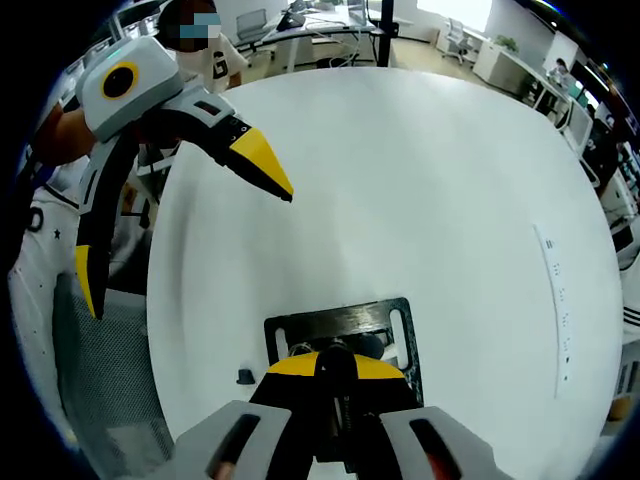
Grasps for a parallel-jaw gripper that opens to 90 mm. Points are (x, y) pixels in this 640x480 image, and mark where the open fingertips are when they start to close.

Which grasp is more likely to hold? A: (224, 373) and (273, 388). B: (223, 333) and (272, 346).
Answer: A

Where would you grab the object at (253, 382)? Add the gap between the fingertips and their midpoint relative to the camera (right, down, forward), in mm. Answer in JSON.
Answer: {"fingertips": [[231, 364], [265, 389]], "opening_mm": 43, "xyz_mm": [-81, 123, 172]}

